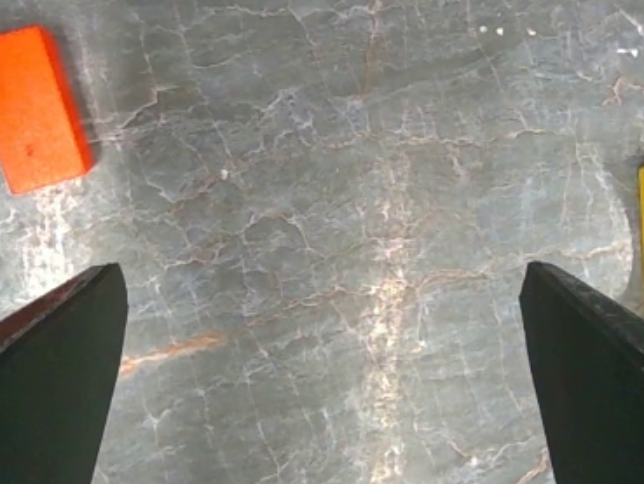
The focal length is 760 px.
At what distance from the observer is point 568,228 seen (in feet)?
1.043

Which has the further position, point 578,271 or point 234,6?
point 578,271

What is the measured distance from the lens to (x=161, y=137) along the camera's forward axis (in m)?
0.278

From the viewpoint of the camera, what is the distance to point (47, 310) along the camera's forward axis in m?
0.117

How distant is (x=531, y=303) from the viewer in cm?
14.4

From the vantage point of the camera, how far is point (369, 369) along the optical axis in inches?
12.33

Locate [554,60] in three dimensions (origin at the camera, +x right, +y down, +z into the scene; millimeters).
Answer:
(94, -74, 301)

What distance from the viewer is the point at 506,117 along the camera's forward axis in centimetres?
30.3

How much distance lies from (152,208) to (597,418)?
20.4 cm

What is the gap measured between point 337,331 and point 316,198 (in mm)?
55

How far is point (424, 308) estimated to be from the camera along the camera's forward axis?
0.312m

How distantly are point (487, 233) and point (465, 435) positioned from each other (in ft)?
0.289

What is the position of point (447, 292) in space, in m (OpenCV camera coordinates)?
(0.052, 0.020, 0.313)

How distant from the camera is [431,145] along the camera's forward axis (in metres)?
0.299

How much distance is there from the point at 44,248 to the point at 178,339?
0.198ft

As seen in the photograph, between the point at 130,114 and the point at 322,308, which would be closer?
the point at 130,114

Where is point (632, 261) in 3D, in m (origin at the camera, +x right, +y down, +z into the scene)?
(0.135, 0.008, 0.327)

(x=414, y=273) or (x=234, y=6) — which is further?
(x=414, y=273)

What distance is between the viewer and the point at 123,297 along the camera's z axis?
154mm

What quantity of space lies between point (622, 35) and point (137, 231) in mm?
211

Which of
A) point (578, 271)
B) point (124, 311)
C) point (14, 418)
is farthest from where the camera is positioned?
point (578, 271)

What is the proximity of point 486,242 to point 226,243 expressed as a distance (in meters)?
0.106

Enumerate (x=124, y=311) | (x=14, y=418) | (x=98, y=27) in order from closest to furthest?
1. (x=14, y=418)
2. (x=124, y=311)
3. (x=98, y=27)
